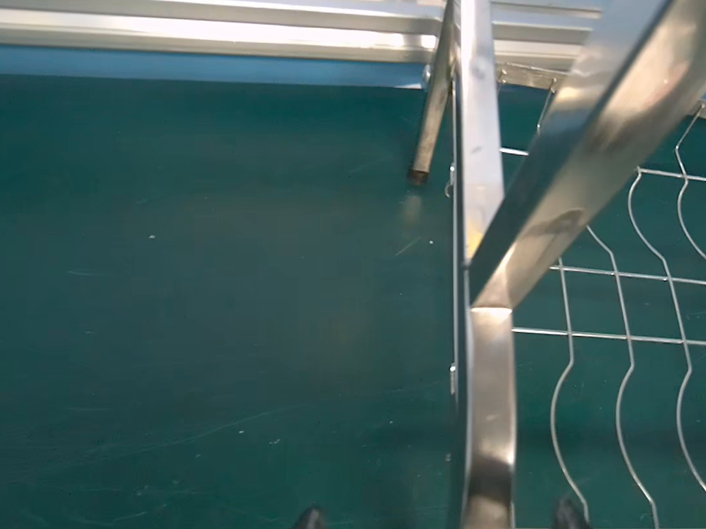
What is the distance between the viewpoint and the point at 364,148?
0.319m

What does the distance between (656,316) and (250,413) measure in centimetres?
25.5

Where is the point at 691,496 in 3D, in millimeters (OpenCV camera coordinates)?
(194, 124, 217)

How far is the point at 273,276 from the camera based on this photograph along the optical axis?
0.275 m

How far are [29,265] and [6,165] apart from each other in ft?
0.222

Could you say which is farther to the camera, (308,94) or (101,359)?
(308,94)

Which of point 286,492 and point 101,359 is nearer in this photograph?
point 286,492

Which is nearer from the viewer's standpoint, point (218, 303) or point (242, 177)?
point (218, 303)

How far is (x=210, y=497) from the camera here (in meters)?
0.225

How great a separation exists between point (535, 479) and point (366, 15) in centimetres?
26.6

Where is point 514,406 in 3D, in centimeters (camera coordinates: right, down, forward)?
(3.7, 3.1, 9.5)

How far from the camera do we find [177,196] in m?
0.298

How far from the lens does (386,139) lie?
32.3 cm

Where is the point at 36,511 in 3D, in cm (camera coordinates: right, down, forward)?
(-13.7, 10.2, 22.4)

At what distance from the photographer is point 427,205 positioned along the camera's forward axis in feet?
0.979

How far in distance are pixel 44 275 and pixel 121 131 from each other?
3.84 inches

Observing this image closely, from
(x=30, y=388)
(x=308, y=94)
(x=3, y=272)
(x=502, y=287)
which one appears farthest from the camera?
(x=308, y=94)

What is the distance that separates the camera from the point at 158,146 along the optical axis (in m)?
0.313

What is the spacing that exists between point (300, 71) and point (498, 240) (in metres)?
0.279

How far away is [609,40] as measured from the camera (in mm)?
57

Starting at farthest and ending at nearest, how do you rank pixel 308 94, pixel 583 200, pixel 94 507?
pixel 308 94 → pixel 94 507 → pixel 583 200

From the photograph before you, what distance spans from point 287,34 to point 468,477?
25.0cm

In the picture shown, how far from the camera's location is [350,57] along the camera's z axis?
27.4 cm
